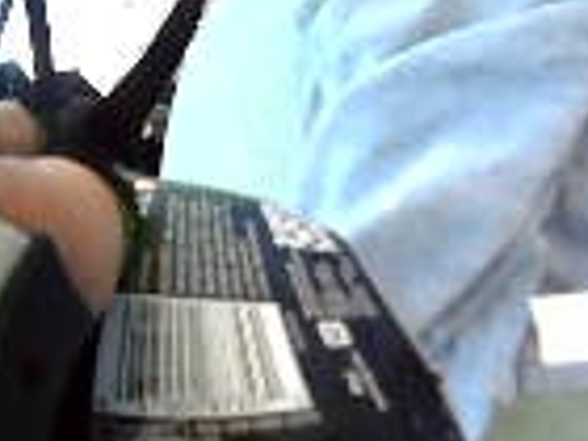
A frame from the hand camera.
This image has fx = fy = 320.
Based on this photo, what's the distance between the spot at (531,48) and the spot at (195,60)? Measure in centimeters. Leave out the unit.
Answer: 43.6
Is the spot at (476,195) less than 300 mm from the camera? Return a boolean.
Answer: true
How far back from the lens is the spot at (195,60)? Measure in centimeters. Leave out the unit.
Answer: 42.5
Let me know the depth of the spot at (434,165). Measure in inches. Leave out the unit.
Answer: 4.7
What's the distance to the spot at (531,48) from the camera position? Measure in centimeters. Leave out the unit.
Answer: 9.2
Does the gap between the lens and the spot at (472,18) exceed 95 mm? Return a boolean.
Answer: true
